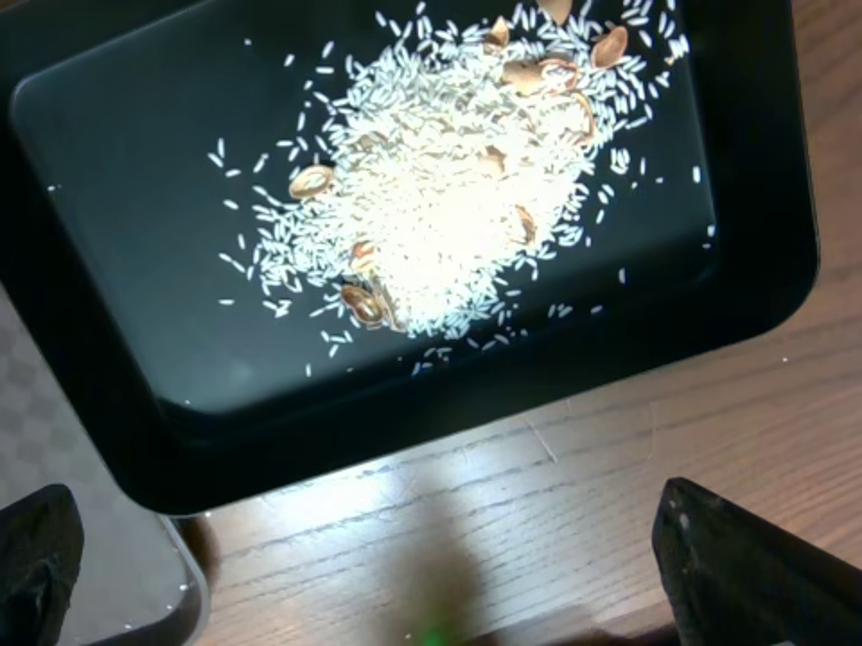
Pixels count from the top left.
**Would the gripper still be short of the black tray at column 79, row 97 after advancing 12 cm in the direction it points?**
Yep.

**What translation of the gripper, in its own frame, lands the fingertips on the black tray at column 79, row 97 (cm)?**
The gripper should go 10.6 cm to the left, 5.7 cm up and 16.3 cm forward.

